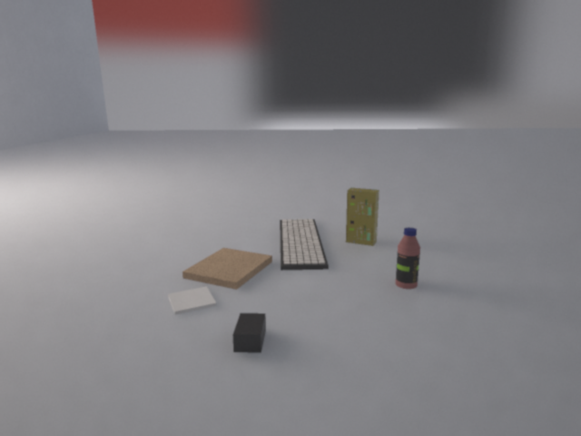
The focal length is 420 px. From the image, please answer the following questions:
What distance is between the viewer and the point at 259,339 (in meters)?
0.769

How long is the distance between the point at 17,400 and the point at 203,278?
1.549ft

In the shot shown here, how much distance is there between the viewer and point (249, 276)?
1.079 meters

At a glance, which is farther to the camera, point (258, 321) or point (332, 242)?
point (332, 242)

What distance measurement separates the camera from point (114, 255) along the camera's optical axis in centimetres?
125.7

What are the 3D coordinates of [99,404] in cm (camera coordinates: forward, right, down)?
(65.3, -29.7, 29.0)

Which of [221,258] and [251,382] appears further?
[221,258]

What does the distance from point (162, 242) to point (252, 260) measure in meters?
0.371

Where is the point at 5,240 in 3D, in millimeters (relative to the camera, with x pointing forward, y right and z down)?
(1402, -948, 74)

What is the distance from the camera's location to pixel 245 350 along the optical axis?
778mm

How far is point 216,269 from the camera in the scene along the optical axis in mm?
1100

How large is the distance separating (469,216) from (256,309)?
3.397 feet

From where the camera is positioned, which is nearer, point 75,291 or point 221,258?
point 75,291

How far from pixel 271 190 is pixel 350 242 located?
821 mm

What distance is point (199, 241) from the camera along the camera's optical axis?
1.373 m

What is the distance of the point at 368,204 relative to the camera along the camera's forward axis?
1.281m

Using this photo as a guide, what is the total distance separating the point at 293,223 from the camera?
1485 millimetres
